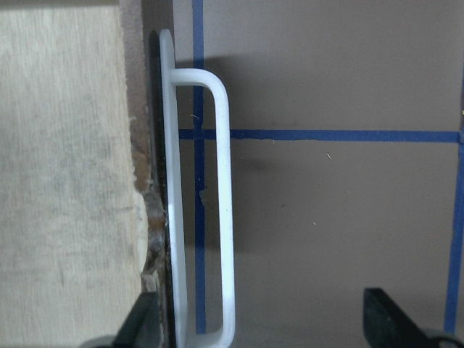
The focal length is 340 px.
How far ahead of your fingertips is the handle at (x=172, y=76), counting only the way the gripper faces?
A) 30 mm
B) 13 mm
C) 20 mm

A

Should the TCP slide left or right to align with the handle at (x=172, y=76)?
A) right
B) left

B

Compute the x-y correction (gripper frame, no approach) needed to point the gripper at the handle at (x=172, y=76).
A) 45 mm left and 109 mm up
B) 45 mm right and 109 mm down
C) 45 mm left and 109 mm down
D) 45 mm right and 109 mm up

A

